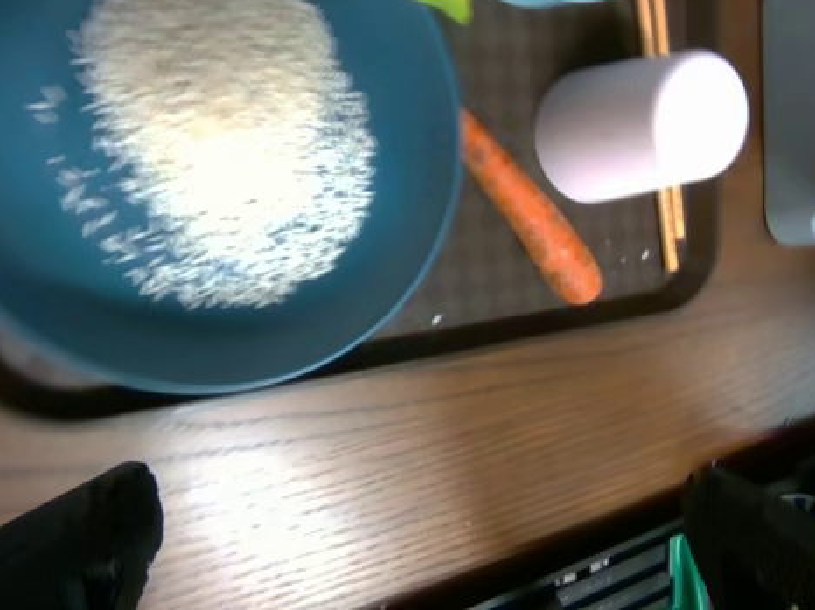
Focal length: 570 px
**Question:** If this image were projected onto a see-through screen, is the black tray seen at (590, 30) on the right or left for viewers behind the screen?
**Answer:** left

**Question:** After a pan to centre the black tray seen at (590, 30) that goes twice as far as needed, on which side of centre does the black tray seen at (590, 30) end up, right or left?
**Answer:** left

